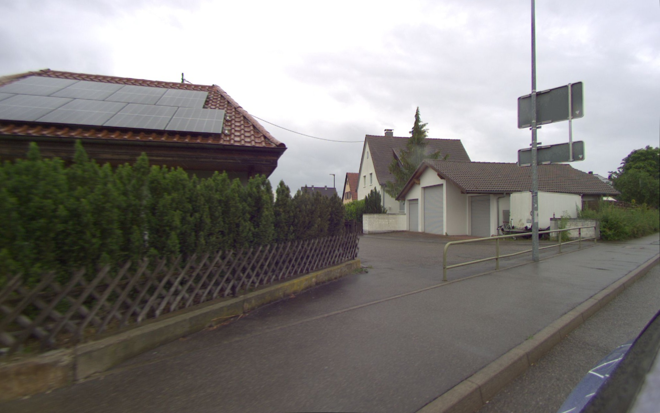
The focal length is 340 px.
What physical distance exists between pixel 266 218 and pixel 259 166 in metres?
2.37

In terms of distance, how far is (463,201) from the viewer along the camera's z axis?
22296 millimetres

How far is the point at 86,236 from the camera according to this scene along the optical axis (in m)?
3.11

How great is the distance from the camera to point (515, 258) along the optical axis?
10.0m

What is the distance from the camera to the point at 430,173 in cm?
2442

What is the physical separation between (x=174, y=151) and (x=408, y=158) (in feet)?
89.5

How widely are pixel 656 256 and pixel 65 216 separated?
13808 mm

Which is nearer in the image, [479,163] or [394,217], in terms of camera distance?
[479,163]

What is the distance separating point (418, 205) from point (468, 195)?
5.01 meters

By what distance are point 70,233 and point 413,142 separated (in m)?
31.2

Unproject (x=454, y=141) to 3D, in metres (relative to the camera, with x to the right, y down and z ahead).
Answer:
(15.08, -6.85, 39.86)

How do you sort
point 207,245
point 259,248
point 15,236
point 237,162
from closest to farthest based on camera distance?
point 15,236 → point 207,245 → point 259,248 → point 237,162

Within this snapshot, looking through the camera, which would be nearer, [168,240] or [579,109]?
[168,240]

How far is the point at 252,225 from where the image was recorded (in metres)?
5.25

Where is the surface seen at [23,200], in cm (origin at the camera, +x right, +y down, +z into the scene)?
(-252, -2, 284)

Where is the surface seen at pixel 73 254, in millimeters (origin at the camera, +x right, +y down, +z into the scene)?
(-2292, 457, 3103)

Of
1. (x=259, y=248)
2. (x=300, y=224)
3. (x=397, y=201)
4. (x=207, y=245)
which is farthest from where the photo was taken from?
(x=397, y=201)

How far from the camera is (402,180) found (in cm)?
3181

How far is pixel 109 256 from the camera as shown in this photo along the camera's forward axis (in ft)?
11.0

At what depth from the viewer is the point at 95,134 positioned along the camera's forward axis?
624 cm

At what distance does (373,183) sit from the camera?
36.4 metres

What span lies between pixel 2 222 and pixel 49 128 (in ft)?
14.9

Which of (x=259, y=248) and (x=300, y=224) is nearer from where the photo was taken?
(x=259, y=248)
